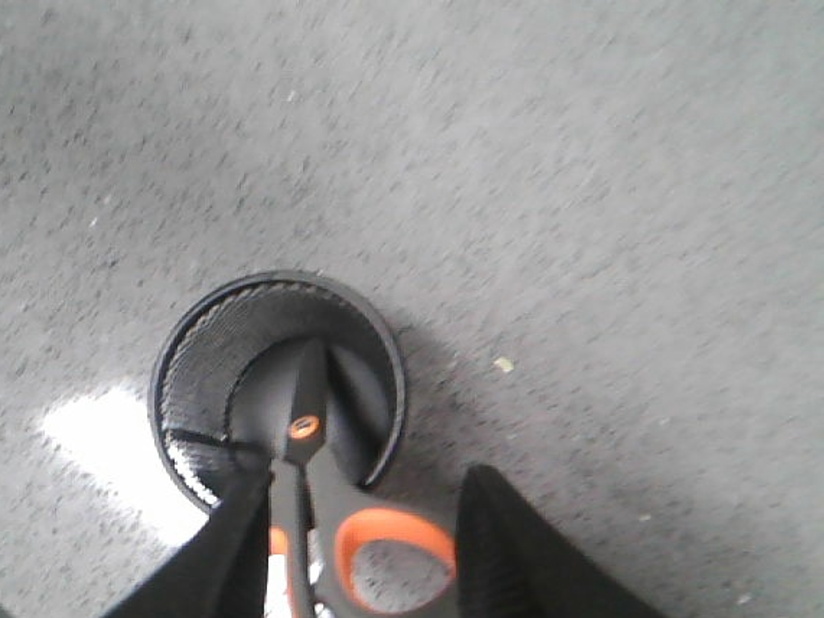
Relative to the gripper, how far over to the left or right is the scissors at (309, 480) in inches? 0.7 in left
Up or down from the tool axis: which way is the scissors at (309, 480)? down
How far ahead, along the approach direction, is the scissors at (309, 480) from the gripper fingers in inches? 3.3 in
